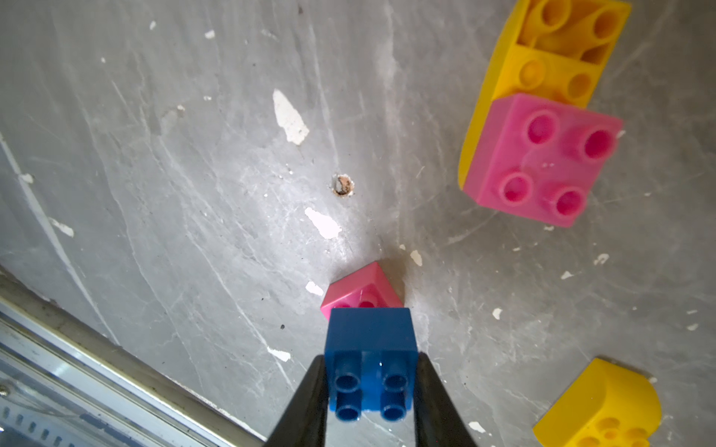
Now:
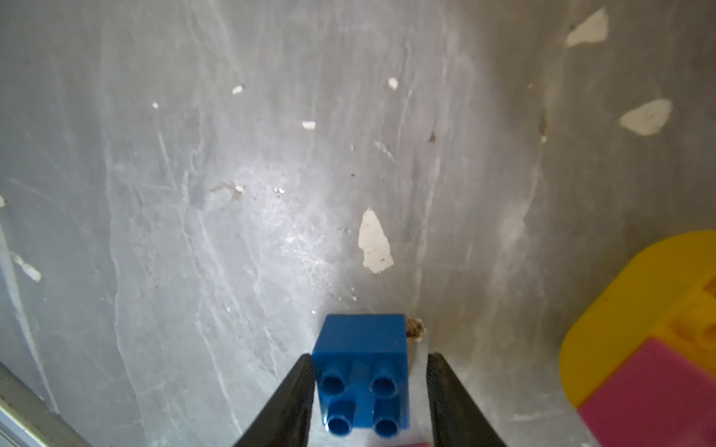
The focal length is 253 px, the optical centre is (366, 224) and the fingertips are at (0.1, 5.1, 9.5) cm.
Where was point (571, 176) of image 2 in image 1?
[416, 2]
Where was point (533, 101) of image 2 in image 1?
out of view
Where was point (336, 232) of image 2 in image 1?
[259, 119]
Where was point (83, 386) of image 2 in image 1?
[129, 315]
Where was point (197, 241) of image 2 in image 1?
[166, 163]
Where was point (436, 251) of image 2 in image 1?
[337, 109]
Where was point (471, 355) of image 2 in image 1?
[395, 194]
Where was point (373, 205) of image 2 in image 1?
[277, 85]
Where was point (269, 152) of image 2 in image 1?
[190, 68]
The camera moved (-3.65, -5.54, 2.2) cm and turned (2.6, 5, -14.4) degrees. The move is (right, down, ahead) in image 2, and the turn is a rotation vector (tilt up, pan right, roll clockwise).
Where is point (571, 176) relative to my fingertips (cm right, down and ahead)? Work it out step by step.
In image 1: (416, 2)
Lens distortion: small, but non-square pixels can throw off triangulation
Depth ~ 8.1 cm
Right of the camera = (x - centre x) * depth / focal length = (571 - 366) * 8.1 / 253 = 6.6 cm
Down from the camera = (y - centre y) * depth / focal length = (176 - 224) * 8.1 / 253 = -1.5 cm
From the fingertips = (right, down, depth) - fingertips = (6.6, -1.5, 8.1) - (0.1, 5.1, 9.5) = (6.5, -6.6, -1.4) cm
Between the fingers? no
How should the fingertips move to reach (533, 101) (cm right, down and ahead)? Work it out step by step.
In image 1: out of view, so can't triangulate
Depth ~ 7.7 cm
Right of the camera ~ 5.0 cm
Down from the camera ~ -3.5 cm
From the fingertips = (right, down, depth) - fingertips = (5.0, -3.5, 7.7) - (0.1, 5.1, 9.5) = (4.9, -8.6, -1.8) cm
Between the fingers? no
